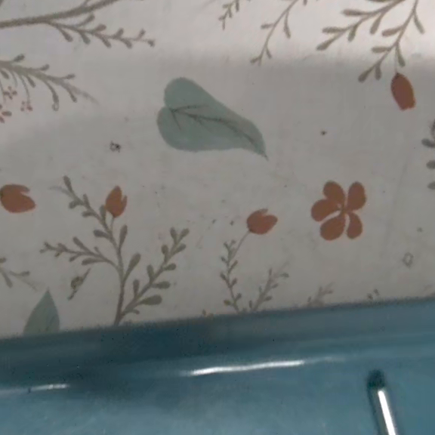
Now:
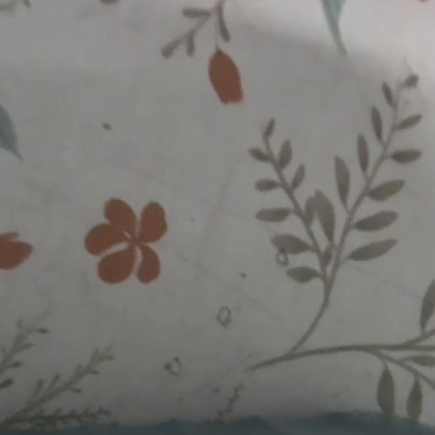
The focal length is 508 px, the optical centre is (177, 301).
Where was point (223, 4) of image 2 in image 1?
[399, 41]
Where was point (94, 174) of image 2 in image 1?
[316, 166]
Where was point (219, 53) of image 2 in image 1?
[398, 75]
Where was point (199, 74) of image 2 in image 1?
[384, 91]
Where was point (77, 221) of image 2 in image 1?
[305, 199]
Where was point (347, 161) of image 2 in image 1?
out of view
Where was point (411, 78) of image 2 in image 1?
out of view
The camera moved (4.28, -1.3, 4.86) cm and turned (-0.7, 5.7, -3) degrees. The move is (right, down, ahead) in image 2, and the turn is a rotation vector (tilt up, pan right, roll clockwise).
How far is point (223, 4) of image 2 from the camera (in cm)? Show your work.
Same point in image 1: (399, 41)
Lens distortion: small, but non-square pixels can throw off triangulation
Estimated depth ≈ 10.0 cm
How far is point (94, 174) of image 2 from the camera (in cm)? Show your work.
Same point in image 1: (316, 166)
Lens distortion: small, but non-square pixels can throw off triangulation
Estimated depth ≈ 9.8 cm
